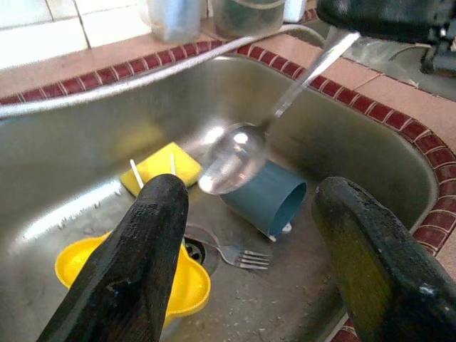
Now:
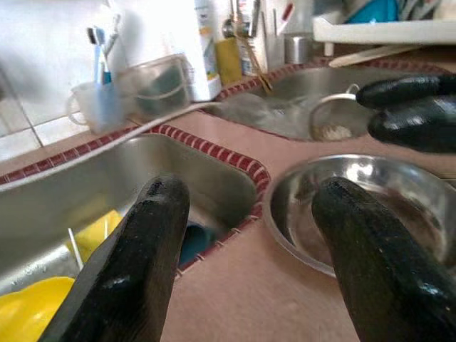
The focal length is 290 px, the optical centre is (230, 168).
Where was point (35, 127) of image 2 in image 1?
[84, 17]
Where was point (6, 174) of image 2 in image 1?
[59, 81]
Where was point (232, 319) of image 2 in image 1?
out of view
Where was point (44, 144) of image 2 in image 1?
[92, 44]
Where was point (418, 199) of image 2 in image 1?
out of view
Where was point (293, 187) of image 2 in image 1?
out of view
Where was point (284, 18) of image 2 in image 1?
out of view
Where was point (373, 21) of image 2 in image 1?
out of view
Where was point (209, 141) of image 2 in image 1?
[333, 81]
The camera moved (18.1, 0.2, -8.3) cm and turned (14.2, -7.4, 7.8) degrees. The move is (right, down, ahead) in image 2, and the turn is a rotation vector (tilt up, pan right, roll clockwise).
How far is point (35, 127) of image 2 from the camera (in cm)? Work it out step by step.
Match in image 1: (84, 17)
Lens distortion: small
With the camera's turn undone = (84, 17) rotated by (-14.2, 7.4, -7.8) degrees = (126, 120)
Disparity in x = 126 - 35 = 91 px
Pixels from centre = 126 - 230 = -104 px
Depth = (focal length · move right - pixels from centre · move ahead) / disparity = (290 · 18.1 - (-104) · (-8.3)) / 91 = (5249 - 863.2) / 91 = 4385.8 / 91 = 48.2 cm
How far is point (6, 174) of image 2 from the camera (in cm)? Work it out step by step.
Match in image 1: (59, 81)
Lens distortion: small
With the camera's turn undone = (59, 81) rotated by (-14.2, 7.4, -7.8) degrees = (106, 177)
Disparity in x = 106 - 6 = 100 px
Pixels from centre = 106 - 230 = -124 px
Depth = (focal length · move right - pixels from centre · move ahead) / disparity = (290 · 18.1 - (-124) · (-8.3)) / 100 = (5249 - 1029.2) / 100 = 4219.8 / 100 = 42.2 cm
